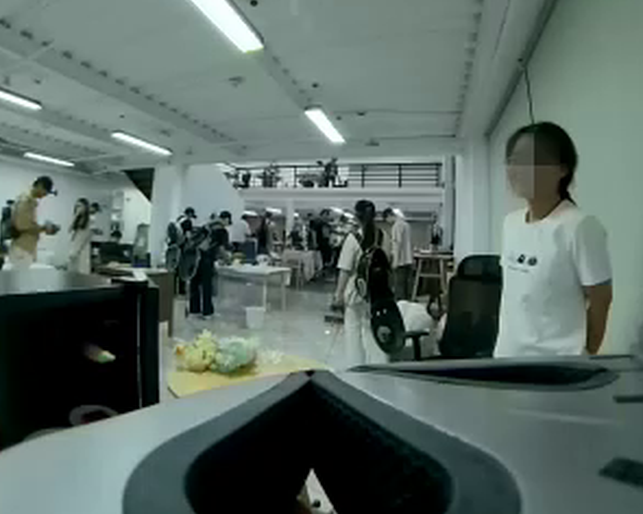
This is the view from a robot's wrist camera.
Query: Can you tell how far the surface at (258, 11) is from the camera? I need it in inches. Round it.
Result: Approximately 81 in
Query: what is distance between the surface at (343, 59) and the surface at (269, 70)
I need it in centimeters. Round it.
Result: Approximately 71 cm
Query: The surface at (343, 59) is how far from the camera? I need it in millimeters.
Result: Approximately 2743 mm
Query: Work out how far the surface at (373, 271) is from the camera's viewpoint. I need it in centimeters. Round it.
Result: Approximately 263 cm
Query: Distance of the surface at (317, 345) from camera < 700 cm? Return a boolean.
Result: True
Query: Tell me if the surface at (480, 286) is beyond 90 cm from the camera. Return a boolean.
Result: True
